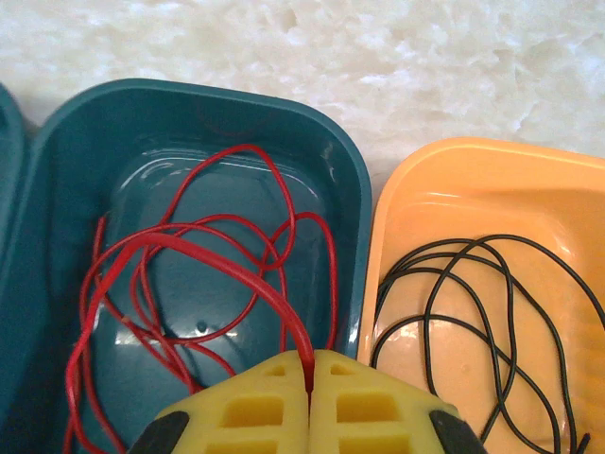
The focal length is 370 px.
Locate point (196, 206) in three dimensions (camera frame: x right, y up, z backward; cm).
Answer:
(-6.7, 1.5, -23.5)

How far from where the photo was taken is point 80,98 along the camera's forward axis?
17.8 centimetres

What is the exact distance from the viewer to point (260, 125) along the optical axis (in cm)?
20.0

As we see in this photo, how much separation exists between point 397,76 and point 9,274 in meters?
0.255

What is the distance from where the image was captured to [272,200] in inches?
9.38

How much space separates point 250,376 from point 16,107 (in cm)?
17.9

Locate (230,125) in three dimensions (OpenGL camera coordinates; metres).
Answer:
(-0.040, 0.058, -0.205)

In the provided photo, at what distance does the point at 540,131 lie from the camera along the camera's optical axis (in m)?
0.261

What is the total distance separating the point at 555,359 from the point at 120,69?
34.3 centimetres

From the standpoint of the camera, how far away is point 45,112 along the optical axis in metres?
0.243

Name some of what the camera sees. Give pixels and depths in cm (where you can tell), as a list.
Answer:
- red cable (217,255)
- black cable (473,284)
- orange tub (425,161): 18.5 cm
- teal tub (352,189): 19.0 cm

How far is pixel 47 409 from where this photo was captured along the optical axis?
20.1 centimetres

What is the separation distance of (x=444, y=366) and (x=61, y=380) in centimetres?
22.6

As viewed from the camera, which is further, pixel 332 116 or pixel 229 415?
pixel 332 116

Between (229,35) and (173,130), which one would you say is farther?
(229,35)

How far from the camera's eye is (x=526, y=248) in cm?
24.2

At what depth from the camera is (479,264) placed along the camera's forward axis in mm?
239

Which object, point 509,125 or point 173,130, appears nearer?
point 173,130
